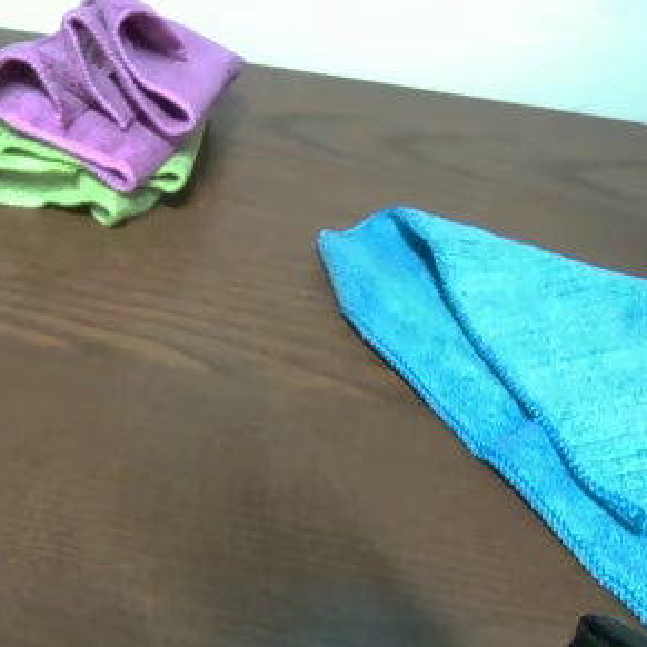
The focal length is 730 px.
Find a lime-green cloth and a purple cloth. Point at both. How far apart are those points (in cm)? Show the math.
Lime-green cloth: pixel (21, 174), depth: about 37.7 cm
Purple cloth: pixel (103, 87), depth: about 36.0 cm
Offset in the image plane: about 6.0 cm
Depth offset = 37.7 - 36.0 = 1.7 cm
Distance = sqrt(offset in the image plane^2 + depth offset^2) = sqrt(6.0^2 + 1.7^2) = 6.2 cm
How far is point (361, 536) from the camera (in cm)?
26.8
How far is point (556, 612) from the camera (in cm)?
25.2
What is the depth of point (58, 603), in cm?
23.8
